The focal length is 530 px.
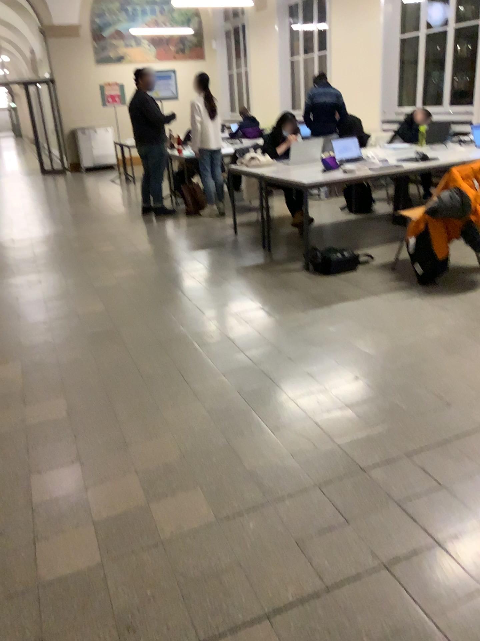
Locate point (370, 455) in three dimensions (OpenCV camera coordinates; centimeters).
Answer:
(53, 57, 214)

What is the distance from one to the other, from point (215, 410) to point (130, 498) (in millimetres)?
644

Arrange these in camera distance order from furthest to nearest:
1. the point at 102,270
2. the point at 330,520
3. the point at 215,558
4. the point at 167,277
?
the point at 102,270, the point at 167,277, the point at 330,520, the point at 215,558

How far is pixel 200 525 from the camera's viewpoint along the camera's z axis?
1849 millimetres

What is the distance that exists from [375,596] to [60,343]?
2.52m

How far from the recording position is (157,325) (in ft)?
11.7

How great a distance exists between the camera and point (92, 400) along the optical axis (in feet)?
8.89

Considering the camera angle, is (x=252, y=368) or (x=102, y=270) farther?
(x=102, y=270)

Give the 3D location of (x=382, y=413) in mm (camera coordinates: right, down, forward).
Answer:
(649, 450, 2408)

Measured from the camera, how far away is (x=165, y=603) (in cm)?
157

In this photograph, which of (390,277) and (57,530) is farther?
(390,277)

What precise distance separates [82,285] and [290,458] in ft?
9.65

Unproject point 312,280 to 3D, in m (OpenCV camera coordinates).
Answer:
(0.58, -0.26, 4.21)

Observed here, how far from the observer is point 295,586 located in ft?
5.23

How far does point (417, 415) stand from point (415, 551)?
2.55ft

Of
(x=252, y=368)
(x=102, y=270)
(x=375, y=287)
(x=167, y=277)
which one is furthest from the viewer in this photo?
(x=102, y=270)

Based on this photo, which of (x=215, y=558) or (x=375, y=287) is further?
(x=375, y=287)

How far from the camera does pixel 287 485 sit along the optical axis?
2006 mm

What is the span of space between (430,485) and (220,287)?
2535 mm

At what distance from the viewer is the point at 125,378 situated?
9.55ft

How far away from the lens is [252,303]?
3.84 metres

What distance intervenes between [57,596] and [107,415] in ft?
3.31

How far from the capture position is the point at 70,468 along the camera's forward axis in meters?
2.20
